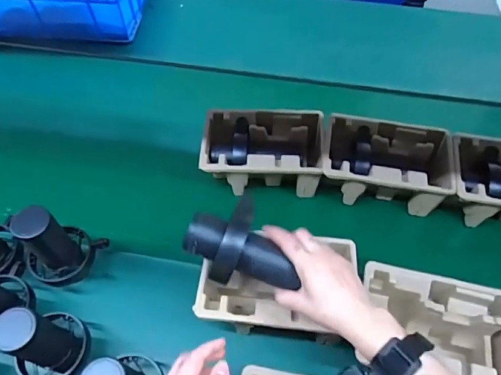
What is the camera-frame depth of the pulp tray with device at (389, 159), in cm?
75.7
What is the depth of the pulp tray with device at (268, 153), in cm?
77.5
